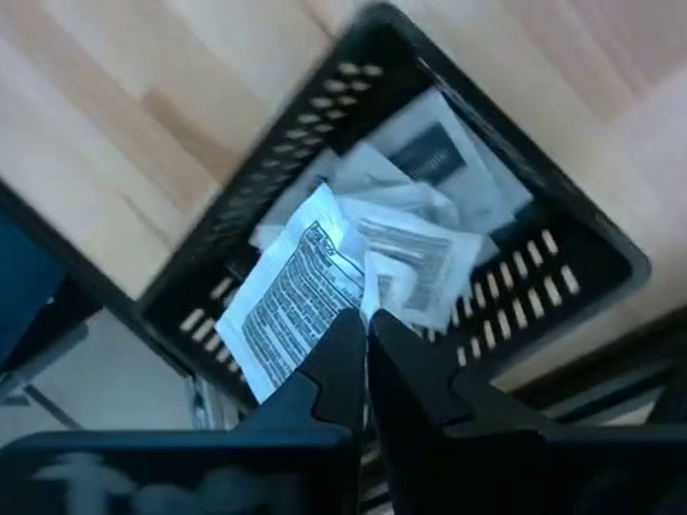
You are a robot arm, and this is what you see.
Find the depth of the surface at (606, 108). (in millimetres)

~167mm

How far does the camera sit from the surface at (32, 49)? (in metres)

~0.207m

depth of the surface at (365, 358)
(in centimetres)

~8.7cm

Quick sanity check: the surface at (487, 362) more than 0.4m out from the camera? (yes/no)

no

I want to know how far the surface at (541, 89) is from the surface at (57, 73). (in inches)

~8.2in

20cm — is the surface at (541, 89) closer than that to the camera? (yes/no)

yes

